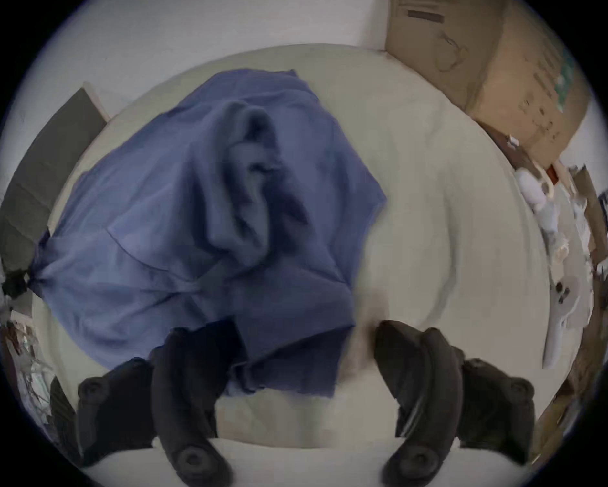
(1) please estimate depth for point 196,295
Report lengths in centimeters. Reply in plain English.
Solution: I'd estimate 9.7 cm.
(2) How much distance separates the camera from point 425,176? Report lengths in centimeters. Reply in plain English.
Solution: Its depth is about 12.4 cm.
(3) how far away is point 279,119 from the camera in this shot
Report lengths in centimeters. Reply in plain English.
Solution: It's 13.0 cm away.
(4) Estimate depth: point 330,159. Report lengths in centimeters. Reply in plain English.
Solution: It's roughly 12.2 cm from the lens.
